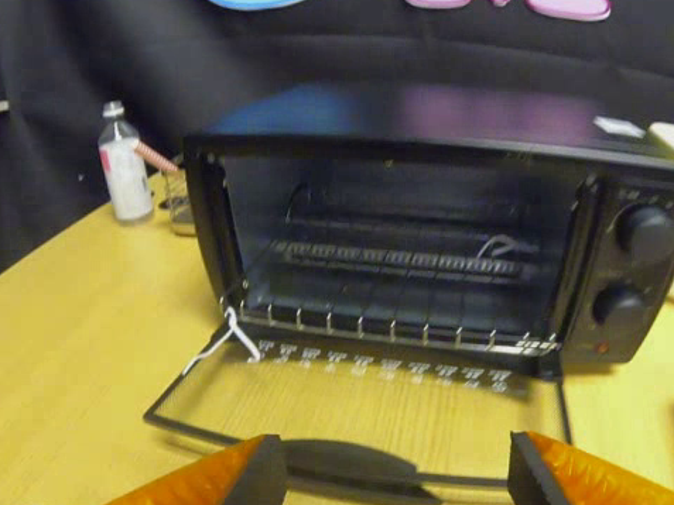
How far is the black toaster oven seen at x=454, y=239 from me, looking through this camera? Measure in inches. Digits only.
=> 15.9
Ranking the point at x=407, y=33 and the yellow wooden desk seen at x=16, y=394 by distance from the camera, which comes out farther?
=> point at x=407, y=33
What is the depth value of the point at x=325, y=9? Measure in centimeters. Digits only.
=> 69.1
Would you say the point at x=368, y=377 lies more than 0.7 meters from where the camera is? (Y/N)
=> N
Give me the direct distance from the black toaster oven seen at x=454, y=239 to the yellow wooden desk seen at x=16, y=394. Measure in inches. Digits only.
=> 17.3
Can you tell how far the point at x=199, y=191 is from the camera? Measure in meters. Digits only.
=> 0.306
